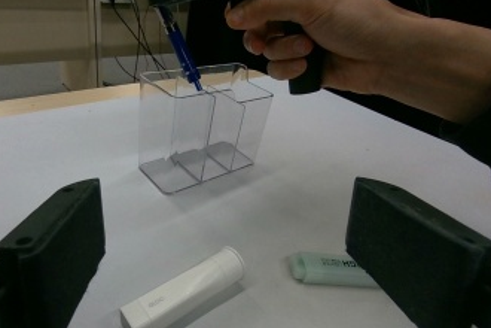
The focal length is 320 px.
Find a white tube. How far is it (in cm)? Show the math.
Pixel: (183, 292)
Edges: (174, 279), (192, 310)
Size in pixels = √((192 - 174)² + (310 - 279)²) = 36 px
Actual size ≈ 2.2 cm
Distance from the camera = focal length × actual size / size in pixels = 320 × 2.2 / 36 = 19.6 cm
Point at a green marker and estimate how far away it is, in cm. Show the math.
Pixel: (332, 267)
Edges: (333, 285), (335, 254)
Size in pixels = √((335 - 333)² + (285 - 254)²) = 31 px
Actual size ≈ 2.4 cm
Distance from the camera = focal length × actual size / size in pixels = 320 × 2.4 / 31 = 24.8 cm
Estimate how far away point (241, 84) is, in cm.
36.1
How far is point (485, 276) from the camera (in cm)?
6.2
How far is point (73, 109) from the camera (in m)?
0.437
